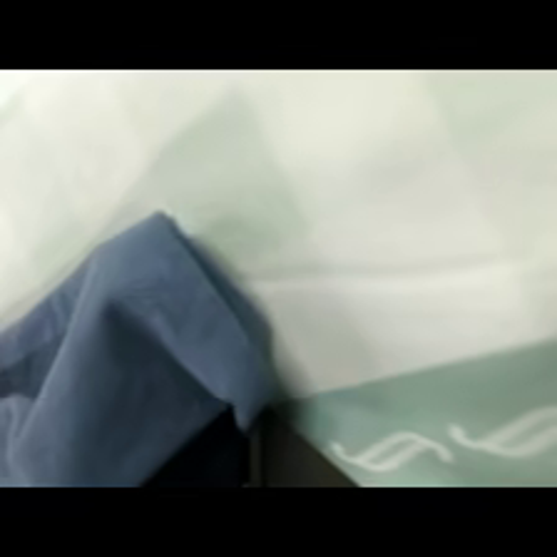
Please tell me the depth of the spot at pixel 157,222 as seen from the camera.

17.6 centimeters

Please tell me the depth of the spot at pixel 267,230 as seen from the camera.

15.7 centimeters

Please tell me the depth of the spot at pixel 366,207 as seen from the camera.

13.7 centimeters

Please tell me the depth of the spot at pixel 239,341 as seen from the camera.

17.1 centimeters

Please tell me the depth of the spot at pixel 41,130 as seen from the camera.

20.0 centimeters

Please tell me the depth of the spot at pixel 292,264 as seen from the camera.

15.6 centimeters

